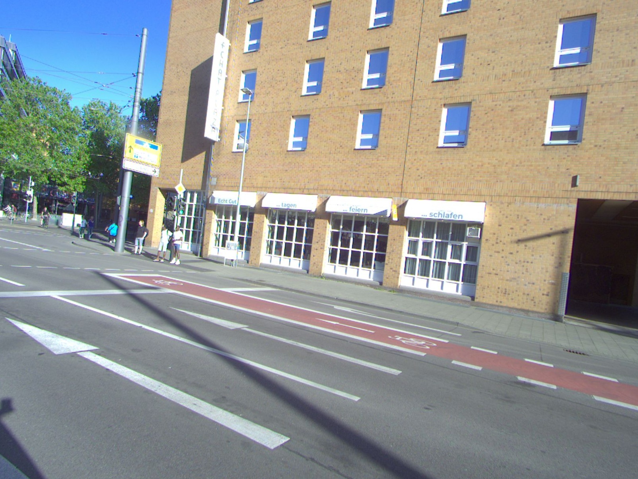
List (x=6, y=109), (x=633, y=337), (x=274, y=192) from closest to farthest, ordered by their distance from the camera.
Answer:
(x=633, y=337) < (x=274, y=192) < (x=6, y=109)

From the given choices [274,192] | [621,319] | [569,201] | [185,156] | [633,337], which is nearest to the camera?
[633,337]

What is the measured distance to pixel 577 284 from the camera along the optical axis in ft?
84.3

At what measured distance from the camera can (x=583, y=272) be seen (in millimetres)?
25556

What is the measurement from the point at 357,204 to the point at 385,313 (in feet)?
23.6

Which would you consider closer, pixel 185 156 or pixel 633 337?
pixel 633 337

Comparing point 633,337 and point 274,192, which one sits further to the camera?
point 274,192

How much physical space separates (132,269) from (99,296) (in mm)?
6708

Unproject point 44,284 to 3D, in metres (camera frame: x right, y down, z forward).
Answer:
(-6.22, 0.97, 8.72)

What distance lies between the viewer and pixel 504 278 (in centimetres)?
1528

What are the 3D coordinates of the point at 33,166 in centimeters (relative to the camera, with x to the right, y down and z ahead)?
(-3918, -964, 5308)

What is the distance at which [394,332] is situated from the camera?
29.3 feet

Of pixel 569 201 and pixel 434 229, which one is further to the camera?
pixel 434 229

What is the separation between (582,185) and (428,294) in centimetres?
668

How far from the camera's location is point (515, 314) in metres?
14.9

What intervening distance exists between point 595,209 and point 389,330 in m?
12.8

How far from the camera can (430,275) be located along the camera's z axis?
16832 millimetres

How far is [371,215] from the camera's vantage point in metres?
17.8

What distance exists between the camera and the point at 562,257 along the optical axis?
567 inches

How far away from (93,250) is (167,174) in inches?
271

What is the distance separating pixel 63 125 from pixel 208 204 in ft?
152

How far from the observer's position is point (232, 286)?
43.9 ft

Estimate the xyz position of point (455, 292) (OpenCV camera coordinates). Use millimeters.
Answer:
(5622, 2096, 16346)
